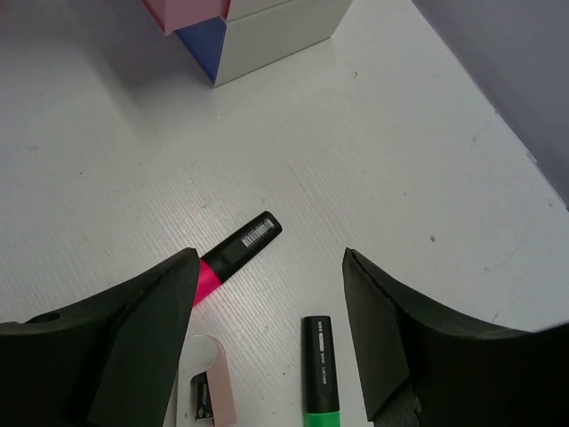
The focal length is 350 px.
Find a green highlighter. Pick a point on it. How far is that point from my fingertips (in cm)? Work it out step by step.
Where the fingertips would meet: pixel (269, 257), depth ≈ 14.9 cm
Green highlighter: pixel (321, 380), depth ≈ 27.5 cm
Ahead = object depth − fingertip depth = 27.5 − 14.9 = 12.6 cm
Right of the fingertips ≈ 3.5 cm
Down from the fingertips ≈ 11.1 cm
Distance = √(ahead² + right² + down²) = √(12.6² + 3.5² + 11.1²) = 17.2 cm
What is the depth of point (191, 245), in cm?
28.8
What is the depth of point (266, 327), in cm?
28.7
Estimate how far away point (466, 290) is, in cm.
36.4
